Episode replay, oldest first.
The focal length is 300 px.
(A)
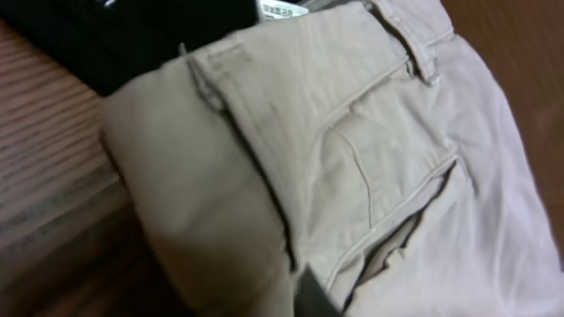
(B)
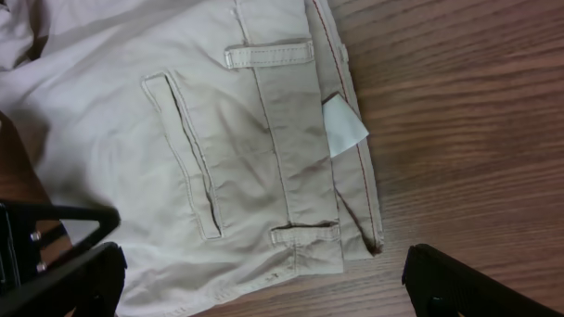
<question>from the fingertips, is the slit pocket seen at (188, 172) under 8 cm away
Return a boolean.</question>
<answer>false</answer>
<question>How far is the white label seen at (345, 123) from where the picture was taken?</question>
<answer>22.0 cm</answer>
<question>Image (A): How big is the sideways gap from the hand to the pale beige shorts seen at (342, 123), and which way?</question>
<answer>3.7 cm to the right</answer>
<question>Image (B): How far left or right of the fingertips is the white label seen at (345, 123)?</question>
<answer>5.8 cm to the right</answer>
